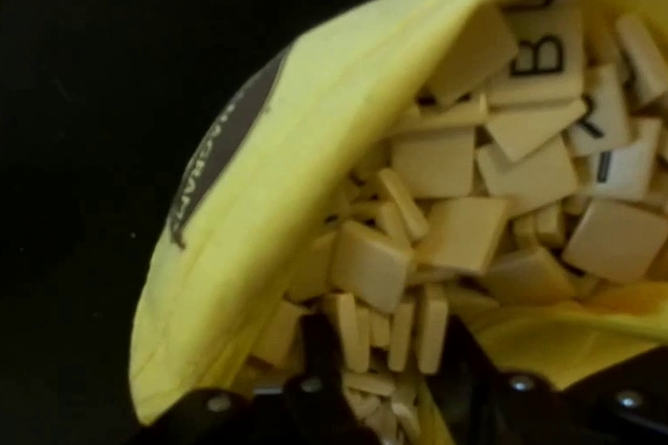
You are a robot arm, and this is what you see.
Query: Tell me the distance from the camera to the tile near (620, 235). Use mm. Return JSON.
Result: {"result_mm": 146}
Query: Find the true width of the tile near (620, 235). Use mm. Return JSON.
Result: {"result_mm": 20}
